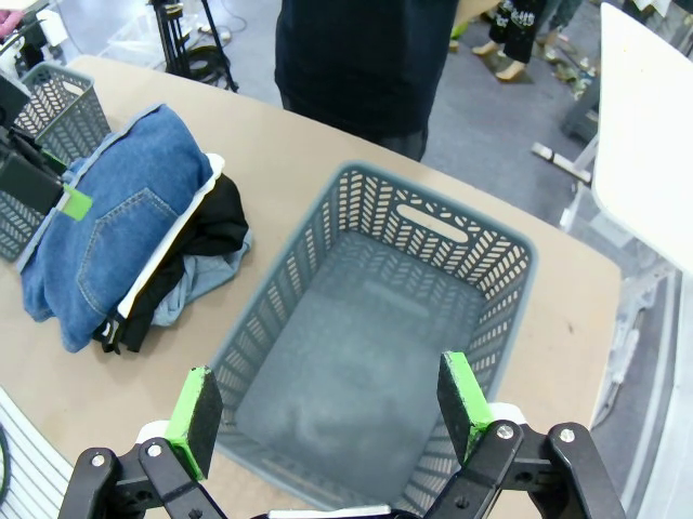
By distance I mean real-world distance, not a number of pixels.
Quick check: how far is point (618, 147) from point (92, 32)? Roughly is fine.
3.07 m

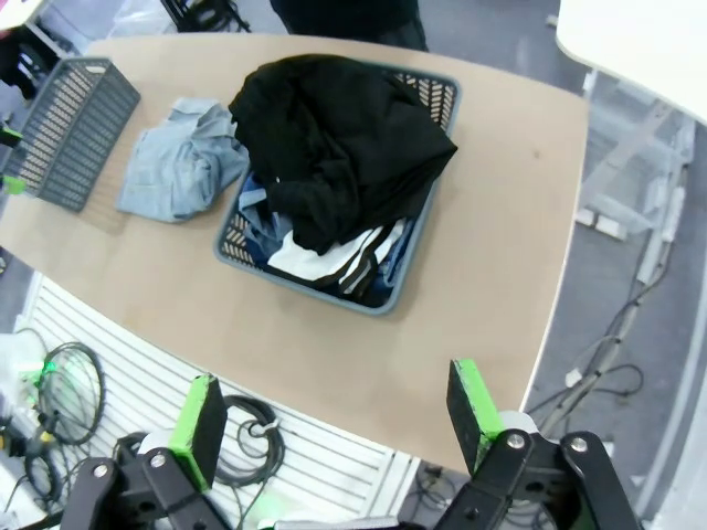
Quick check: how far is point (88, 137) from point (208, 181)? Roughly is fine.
0.31 m

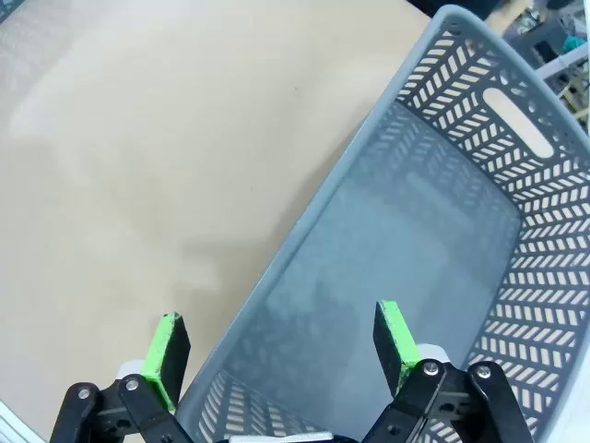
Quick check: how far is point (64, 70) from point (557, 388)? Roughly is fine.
0.48 m

